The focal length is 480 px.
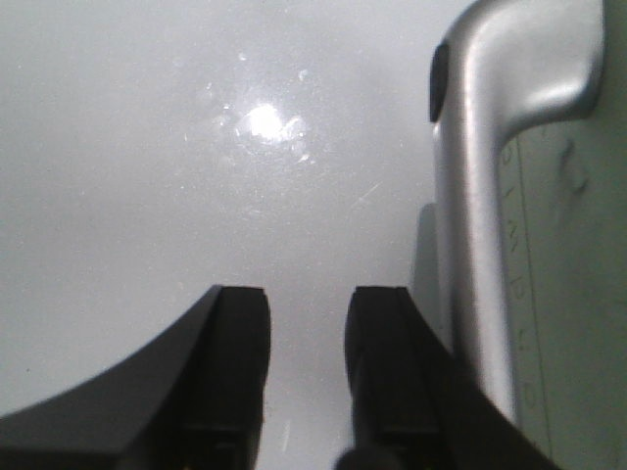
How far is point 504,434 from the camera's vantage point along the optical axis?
70mm

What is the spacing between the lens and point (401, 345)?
9.4 centimetres

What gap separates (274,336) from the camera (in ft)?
1.036

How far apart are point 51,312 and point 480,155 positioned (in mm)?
290

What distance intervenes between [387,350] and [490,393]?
1.04 inches

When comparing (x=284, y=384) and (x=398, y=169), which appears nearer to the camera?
(x=284, y=384)

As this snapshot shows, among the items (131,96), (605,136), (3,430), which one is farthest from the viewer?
(131,96)

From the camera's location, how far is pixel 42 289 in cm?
31.0

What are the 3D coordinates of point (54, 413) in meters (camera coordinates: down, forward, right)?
(0.027, 0.066, -0.036)

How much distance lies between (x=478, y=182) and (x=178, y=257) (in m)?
0.249

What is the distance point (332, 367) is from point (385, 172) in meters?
0.143

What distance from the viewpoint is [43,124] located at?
34.0 cm

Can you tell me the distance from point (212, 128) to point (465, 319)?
0.926 feet

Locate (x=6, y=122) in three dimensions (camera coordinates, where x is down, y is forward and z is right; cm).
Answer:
(-6.3, 33.8, -21.5)

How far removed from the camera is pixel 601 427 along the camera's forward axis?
146mm

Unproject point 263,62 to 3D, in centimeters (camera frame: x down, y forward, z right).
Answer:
(-11.7, 37.2, -4.0)

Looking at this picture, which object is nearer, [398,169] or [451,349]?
[451,349]

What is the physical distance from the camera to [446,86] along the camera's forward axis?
0.415ft

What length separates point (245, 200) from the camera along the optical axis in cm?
33.9

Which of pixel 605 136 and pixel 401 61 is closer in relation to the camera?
pixel 605 136

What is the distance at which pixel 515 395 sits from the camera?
10.3 centimetres

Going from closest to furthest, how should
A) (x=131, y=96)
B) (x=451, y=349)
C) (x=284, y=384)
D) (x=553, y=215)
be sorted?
(x=451, y=349) → (x=553, y=215) → (x=284, y=384) → (x=131, y=96)

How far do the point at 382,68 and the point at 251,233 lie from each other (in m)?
0.169
